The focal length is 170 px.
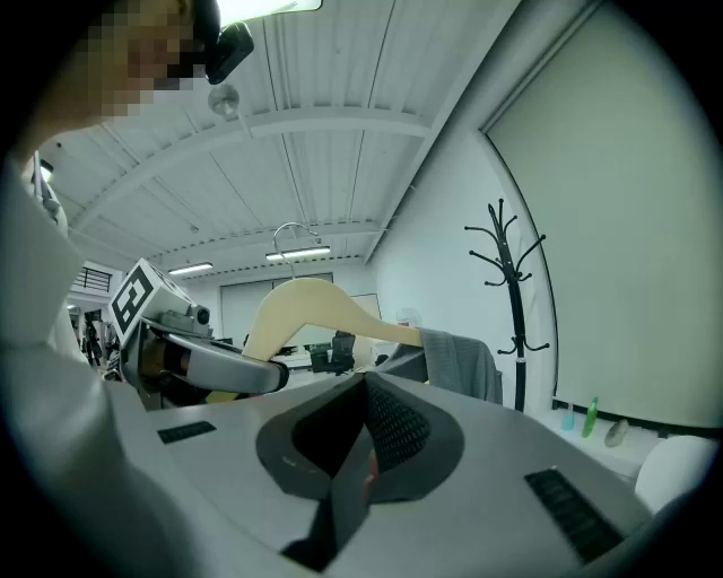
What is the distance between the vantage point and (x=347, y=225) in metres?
2.857

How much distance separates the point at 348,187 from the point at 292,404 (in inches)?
93.98

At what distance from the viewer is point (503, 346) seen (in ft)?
3.147

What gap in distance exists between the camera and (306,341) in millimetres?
4008

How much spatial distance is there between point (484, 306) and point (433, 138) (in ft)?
4.924

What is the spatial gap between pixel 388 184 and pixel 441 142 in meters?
0.892

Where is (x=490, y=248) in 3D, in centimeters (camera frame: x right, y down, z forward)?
(89.5, -27.6, 102.0)

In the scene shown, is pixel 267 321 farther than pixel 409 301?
No

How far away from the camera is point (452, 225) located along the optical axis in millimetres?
1380

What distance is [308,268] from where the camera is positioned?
4.427 m

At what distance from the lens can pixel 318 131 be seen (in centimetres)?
118.4

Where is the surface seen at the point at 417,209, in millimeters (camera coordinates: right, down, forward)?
(663, -966, 1930)

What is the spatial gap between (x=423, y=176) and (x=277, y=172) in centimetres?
162.6

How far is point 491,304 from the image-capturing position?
106.1 cm

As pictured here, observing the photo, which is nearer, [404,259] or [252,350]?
[252,350]

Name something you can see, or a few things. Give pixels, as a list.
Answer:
- hanger (306,311)
- garment (461,366)

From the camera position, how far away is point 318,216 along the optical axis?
2555 mm

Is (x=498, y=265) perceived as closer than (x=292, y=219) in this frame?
Yes
